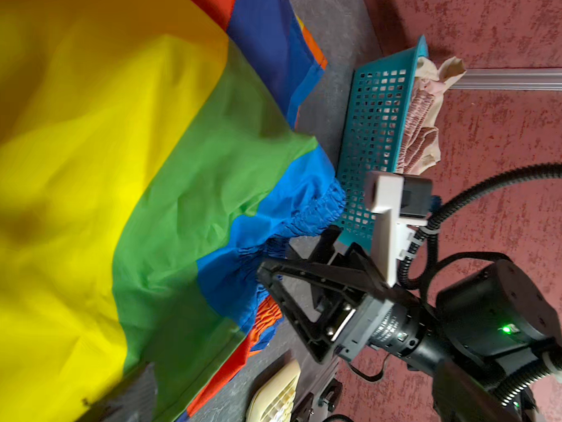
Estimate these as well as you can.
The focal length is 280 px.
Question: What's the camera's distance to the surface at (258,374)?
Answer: Estimated at 39.7 centimeters.

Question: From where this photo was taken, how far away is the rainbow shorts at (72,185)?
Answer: Roughly 11.6 centimeters from the viewpoint.

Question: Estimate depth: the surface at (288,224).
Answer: Around 26.5 centimeters.

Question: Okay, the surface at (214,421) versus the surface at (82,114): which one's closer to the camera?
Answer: The nearer one is the surface at (82,114).

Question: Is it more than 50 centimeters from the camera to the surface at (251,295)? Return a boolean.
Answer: false

